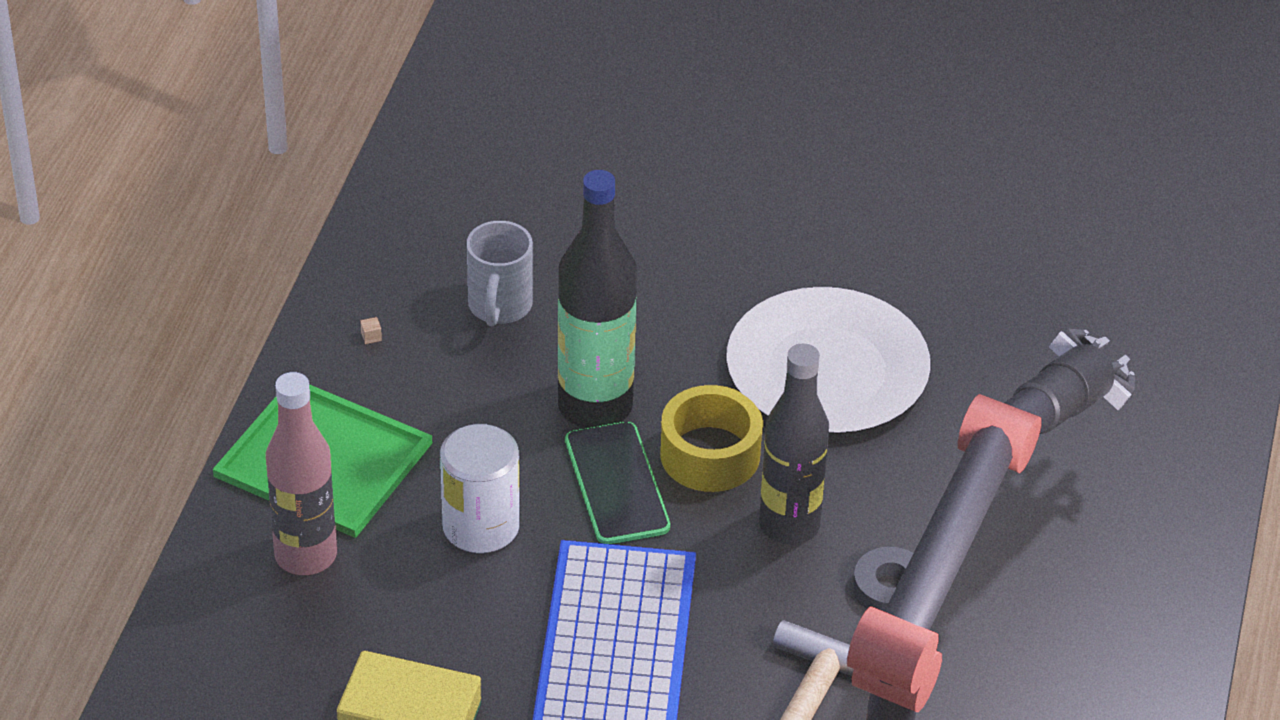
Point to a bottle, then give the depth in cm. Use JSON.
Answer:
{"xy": [300, 483], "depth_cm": 294.8}

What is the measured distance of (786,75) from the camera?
357.4cm

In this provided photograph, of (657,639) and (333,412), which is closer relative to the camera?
(657,639)

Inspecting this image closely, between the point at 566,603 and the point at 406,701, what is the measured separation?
19.9 centimetres

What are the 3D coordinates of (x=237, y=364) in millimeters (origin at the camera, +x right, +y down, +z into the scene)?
(-555, 6, 4388)

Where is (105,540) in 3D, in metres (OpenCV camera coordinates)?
(-0.698, 0.236, 4.156)

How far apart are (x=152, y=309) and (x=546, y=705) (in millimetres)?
1702

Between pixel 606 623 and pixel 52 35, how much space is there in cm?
220.9

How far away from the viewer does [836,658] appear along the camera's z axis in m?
2.953

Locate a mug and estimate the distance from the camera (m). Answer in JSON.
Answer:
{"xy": [499, 272], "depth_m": 3.234}

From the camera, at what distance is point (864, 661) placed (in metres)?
2.663

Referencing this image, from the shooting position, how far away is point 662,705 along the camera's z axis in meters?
2.917

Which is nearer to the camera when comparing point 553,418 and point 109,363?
point 553,418

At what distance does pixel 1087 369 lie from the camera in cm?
301.6

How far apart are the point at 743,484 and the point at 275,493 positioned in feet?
1.549

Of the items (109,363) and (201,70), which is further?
(201,70)

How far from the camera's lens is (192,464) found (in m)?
4.254

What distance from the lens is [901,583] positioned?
2.726 meters

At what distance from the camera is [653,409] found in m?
3.204
